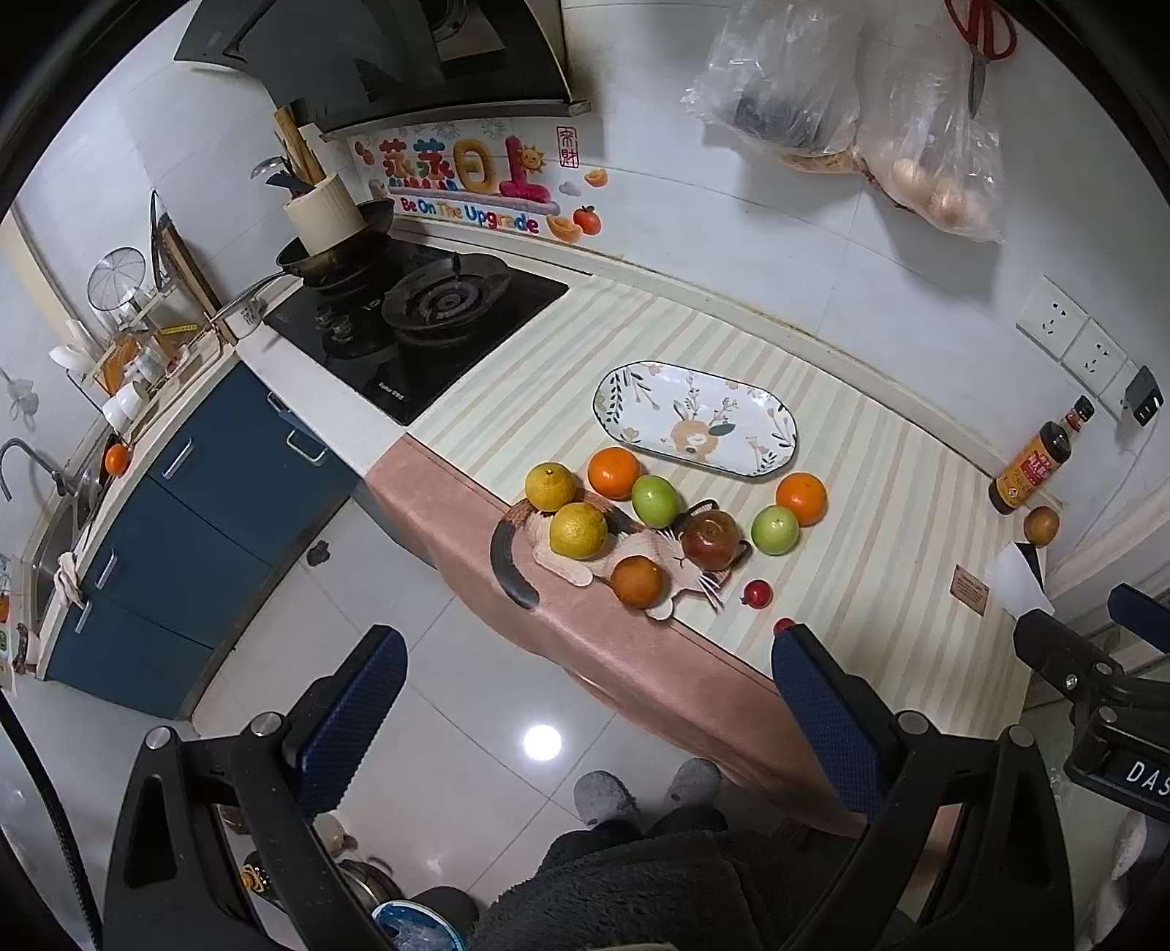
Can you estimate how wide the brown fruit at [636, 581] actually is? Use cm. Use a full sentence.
The brown fruit at [636, 581] is approximately 6 cm in width.
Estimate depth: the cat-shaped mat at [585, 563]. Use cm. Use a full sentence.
Relative to the camera, the cat-shaped mat at [585, 563] sits at a depth of 51 cm.
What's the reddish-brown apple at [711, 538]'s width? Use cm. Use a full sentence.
The width of the reddish-brown apple at [711, 538] is 7 cm.
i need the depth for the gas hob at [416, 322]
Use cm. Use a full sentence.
The distance from the camera to the gas hob at [416, 322] is 73 cm.
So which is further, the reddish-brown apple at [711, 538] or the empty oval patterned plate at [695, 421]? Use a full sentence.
Of the reddish-brown apple at [711, 538] and the empty oval patterned plate at [695, 421], the camera is farther from the empty oval patterned plate.
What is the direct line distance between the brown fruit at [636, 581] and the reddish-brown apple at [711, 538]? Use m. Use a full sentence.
The straight-line distance between the brown fruit at [636, 581] and the reddish-brown apple at [711, 538] is 0.09 m.
